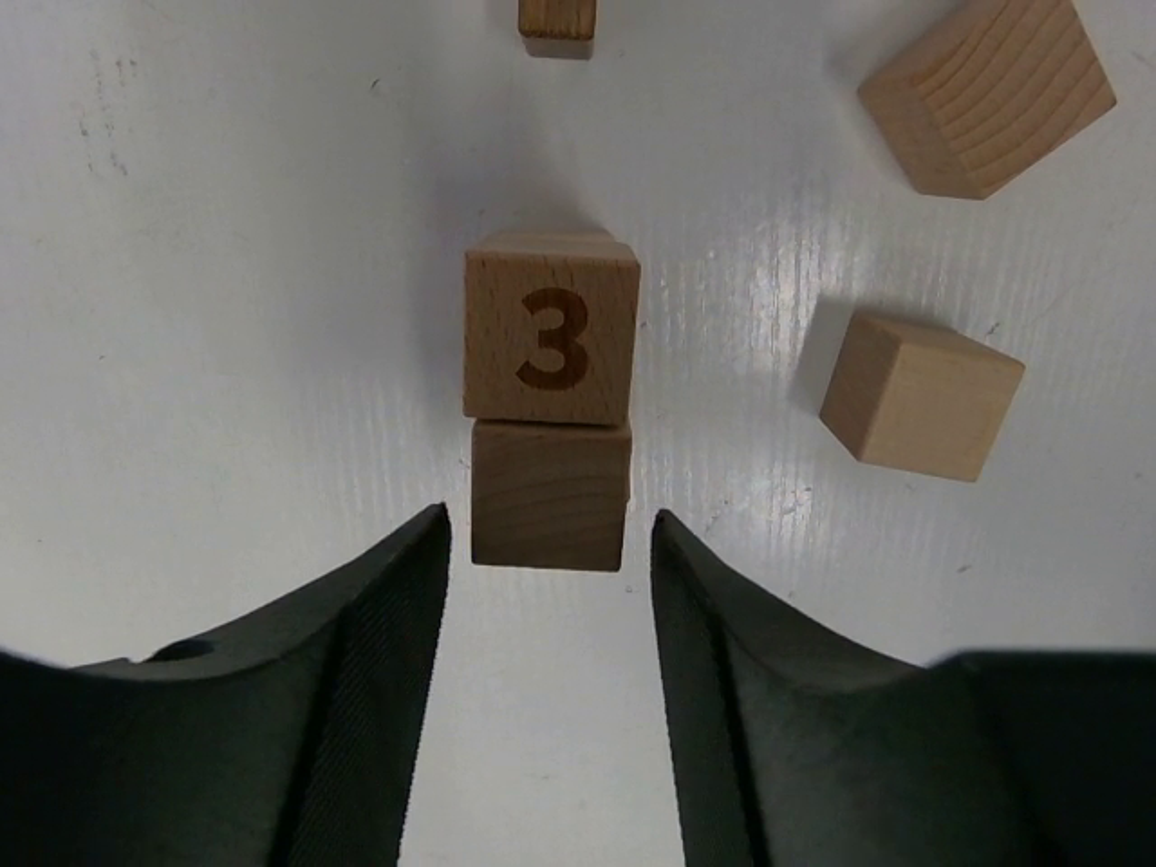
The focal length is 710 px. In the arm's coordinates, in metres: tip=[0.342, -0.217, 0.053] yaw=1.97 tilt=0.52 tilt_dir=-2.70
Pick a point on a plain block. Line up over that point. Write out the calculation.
Plain block: pixel (551, 492)
Where the gripper would land: (547, 521)
Offset right in the picture ≈ 0.002 m
Offset up in the picture ≈ 0.012 m
Picture right, in the arm's axes = (cos(yaw), sin(yaw)) = (cos(1.97), sin(1.97)) = (-0.389, 0.921)
Picture up, in the arm's axes = (-sin(yaw), cos(yaw)) = (-0.921, -0.389)
Move = offset right × picture right + offset up × picture up = 0.002 × (-0.389, 0.921) + 0.012 × (-0.921, -0.389) = (-0.012, -0.003) m
Target = tip + move = (0.342, -0.217) + (-0.012, -0.003) = (0.330, -0.220) m
Length of the move = √((-0.012)² + (-0.003)²) = 0.012 m
Lined up to begin with (within 0.02 m)? 0.012 < 0.02, so yes
